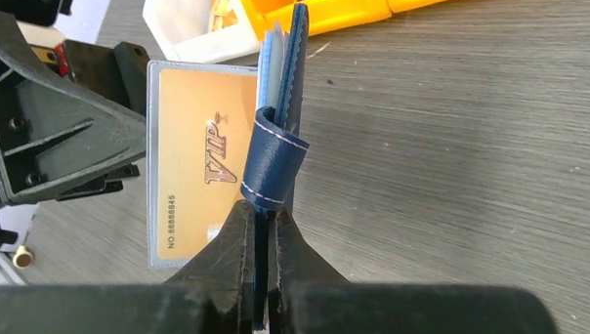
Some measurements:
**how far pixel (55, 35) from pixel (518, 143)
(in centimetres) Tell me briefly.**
Best guess: 30.6 centimetres.

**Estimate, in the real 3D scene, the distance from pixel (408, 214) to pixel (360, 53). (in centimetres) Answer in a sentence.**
They're about 14.0 centimetres apart.

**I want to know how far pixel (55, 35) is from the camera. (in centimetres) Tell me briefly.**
27.0 centimetres, roughly.

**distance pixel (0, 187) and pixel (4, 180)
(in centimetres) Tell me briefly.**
approx 0.5 centimetres

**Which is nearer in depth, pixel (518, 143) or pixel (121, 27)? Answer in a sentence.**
Pixel (518, 143) is the nearer one.

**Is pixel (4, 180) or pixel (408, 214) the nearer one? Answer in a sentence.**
Pixel (4, 180) is the nearer one.

